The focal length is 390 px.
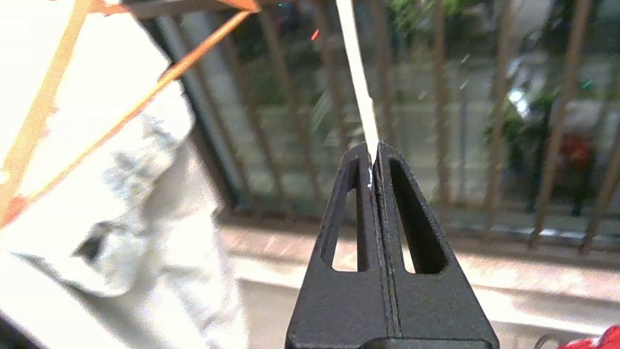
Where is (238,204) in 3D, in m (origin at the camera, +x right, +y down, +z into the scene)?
(-0.272, 0.115, 1.526)

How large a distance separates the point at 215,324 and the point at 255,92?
64.4 centimetres

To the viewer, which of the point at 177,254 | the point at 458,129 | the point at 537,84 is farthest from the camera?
the point at 458,129

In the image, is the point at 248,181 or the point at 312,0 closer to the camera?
the point at 312,0

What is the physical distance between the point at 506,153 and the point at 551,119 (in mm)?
153

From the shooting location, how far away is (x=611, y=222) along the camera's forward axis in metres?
1.07

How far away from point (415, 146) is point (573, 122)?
39.3 centimetres

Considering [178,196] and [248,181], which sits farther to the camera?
[248,181]

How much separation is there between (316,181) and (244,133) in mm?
291

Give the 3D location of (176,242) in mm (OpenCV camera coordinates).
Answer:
(-230, 117, 695)

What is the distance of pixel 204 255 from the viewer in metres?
0.76

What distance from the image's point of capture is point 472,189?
115.6 centimetres

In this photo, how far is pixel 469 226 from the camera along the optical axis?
1.23m

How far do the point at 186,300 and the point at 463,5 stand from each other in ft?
2.50

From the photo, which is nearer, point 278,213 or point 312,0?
point 312,0

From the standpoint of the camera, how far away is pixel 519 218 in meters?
1.15

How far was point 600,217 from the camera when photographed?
1.04 m

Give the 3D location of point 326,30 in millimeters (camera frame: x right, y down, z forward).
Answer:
(39, -334, 901)

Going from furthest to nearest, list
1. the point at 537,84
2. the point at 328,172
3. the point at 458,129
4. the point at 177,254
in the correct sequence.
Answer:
1. the point at 328,172
2. the point at 458,129
3. the point at 537,84
4. the point at 177,254

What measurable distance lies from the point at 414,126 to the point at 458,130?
114 mm

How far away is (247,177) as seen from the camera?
1459 mm

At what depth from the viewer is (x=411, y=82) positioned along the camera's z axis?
93.8cm

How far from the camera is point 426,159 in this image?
112.4cm
